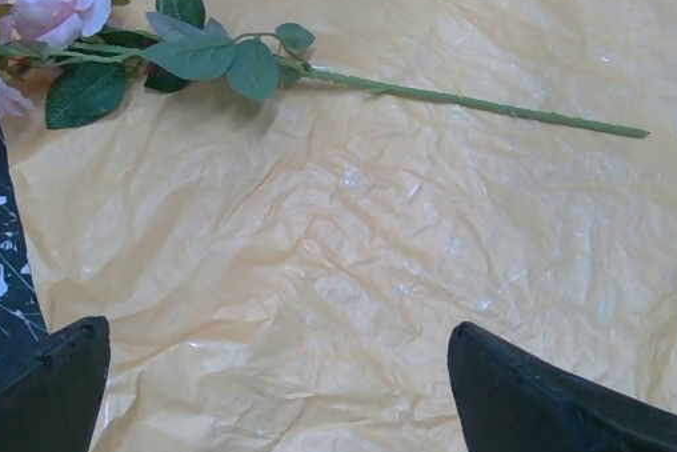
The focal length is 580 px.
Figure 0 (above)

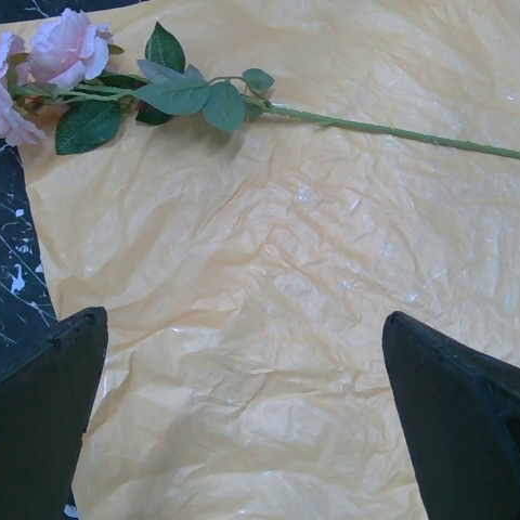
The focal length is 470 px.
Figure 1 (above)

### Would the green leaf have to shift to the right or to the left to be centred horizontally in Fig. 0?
Right.

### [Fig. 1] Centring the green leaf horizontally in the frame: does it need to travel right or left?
Right.

